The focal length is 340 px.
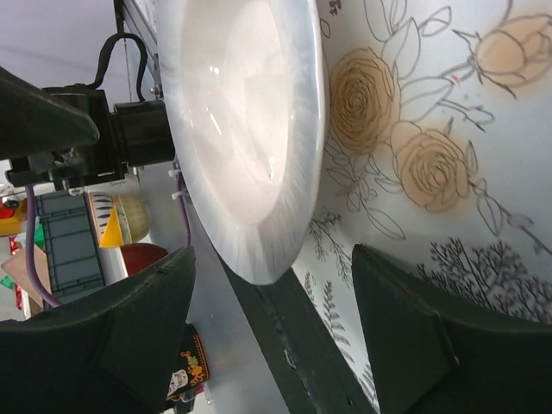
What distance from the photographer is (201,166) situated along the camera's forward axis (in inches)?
8.97

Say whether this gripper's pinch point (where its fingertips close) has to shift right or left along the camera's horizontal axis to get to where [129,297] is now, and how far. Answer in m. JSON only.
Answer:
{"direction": "left", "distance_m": 0.037}

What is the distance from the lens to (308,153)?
0.345 feet

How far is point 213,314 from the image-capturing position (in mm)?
431

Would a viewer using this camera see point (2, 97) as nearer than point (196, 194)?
Yes

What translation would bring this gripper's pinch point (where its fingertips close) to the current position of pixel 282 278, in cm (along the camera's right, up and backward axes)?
(0.6, -2.6, -7.9)

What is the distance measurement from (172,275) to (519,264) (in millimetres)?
106

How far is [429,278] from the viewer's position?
0.121 metres

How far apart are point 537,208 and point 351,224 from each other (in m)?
0.075

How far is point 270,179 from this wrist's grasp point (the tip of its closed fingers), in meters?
0.056

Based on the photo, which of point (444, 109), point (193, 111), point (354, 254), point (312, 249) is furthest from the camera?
point (193, 111)

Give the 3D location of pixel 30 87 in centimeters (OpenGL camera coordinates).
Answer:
(-11.0, 5.5, -15.0)

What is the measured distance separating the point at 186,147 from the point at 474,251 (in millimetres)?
189

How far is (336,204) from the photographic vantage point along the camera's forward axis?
6.26 inches

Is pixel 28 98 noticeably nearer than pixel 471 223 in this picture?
No

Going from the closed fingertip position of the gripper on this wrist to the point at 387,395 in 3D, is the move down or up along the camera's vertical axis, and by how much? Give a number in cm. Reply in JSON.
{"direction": "down", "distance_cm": 3.7}

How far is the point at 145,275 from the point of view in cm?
10.5

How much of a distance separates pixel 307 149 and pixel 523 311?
0.078m

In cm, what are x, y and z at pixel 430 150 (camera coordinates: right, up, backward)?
(5.0, 2.0, -11.0)

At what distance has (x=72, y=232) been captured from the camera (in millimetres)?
2464

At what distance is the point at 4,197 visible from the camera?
3.774 feet

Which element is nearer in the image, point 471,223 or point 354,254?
point 471,223

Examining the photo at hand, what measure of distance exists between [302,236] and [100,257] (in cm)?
259.5

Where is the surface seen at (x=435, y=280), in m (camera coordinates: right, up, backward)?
(0.056, -0.025, -0.119)

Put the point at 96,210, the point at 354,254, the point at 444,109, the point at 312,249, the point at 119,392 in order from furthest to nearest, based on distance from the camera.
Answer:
the point at 96,210, the point at 312,249, the point at 354,254, the point at 444,109, the point at 119,392

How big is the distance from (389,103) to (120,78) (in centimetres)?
59.7

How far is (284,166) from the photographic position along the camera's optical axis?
0.177 metres
